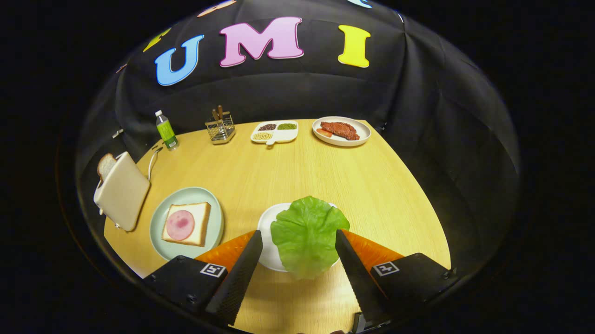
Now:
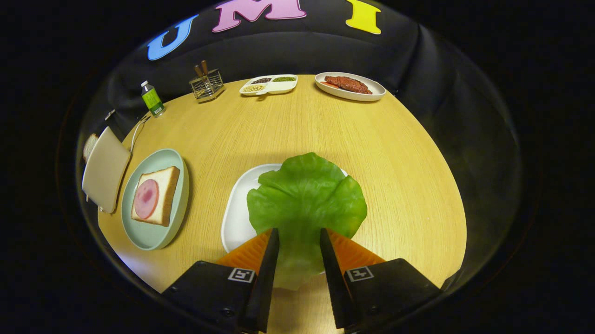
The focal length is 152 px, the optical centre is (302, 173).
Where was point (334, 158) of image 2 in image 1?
[329, 198]
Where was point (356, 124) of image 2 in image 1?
[346, 169]
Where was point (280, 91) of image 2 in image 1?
[285, 141]
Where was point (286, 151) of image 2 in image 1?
[294, 195]
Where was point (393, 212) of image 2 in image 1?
[372, 232]
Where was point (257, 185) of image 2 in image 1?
[276, 219]
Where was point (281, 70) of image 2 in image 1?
[283, 113]
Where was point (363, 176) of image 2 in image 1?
[349, 209]
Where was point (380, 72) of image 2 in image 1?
[370, 106]
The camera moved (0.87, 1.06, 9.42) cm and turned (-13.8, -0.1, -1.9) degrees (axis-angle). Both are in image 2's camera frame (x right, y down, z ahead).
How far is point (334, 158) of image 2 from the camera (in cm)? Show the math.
Match in image 1: (329, 198)
Lens distortion: small
Corrected for the turn = (329, 198) rotated by (13.8, 0.1, 1.9) degrees = (329, 162)
Disparity in x = 329 - 334 = -5 px, too small to triangulate
Depth by eye ≈ 21.4 cm
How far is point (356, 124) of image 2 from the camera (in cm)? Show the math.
Match in image 1: (346, 169)
Lens distortion: too large to triangulate
Depth by eye ≈ 26.4 cm
